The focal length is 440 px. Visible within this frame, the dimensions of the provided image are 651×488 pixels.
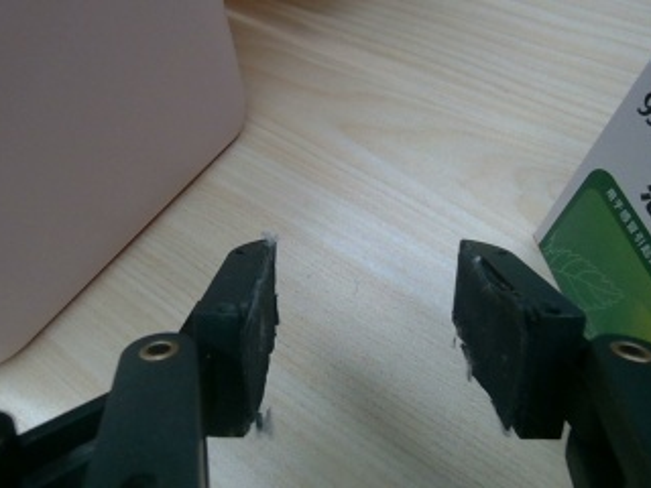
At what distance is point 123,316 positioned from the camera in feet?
0.510

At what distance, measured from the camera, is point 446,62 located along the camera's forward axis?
0.211 metres

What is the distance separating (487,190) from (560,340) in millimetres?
114

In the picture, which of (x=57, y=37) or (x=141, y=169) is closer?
(x=57, y=37)

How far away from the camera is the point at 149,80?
0.141 metres

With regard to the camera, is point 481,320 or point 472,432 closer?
point 481,320

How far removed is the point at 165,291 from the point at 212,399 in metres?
0.092

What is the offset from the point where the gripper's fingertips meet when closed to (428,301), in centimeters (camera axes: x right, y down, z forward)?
(2.6, 1.3, 3.9)

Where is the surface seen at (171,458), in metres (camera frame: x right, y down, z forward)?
(-0.018, 0.025, 0.051)

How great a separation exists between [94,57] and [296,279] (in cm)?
9.1

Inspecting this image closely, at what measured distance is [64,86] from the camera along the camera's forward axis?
0.392ft

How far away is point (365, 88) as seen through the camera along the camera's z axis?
20.5 cm

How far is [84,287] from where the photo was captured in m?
0.161

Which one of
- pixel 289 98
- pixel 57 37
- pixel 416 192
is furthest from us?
pixel 289 98

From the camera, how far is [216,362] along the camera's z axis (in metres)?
0.074

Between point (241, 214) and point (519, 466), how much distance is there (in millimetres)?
126

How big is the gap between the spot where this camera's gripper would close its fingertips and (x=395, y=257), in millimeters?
51

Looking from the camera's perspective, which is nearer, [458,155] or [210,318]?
[210,318]

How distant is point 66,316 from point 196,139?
8.0cm

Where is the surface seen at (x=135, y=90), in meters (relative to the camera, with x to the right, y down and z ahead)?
(-0.060, -0.048, 0.139)

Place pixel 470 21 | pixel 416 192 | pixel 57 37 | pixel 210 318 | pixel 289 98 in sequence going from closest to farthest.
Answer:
pixel 210 318 < pixel 57 37 < pixel 416 192 < pixel 289 98 < pixel 470 21

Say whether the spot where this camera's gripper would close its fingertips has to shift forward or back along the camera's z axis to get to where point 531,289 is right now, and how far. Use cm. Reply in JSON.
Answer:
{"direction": "back", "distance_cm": 3.7}

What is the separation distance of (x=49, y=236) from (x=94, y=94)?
0.046m

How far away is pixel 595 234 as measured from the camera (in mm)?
124

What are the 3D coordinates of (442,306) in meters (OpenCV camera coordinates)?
(0.040, 0.021, 0.150)

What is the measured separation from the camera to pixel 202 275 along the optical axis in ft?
0.530

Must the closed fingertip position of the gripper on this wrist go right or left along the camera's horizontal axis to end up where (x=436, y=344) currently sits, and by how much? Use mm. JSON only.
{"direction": "right", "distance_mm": 27}
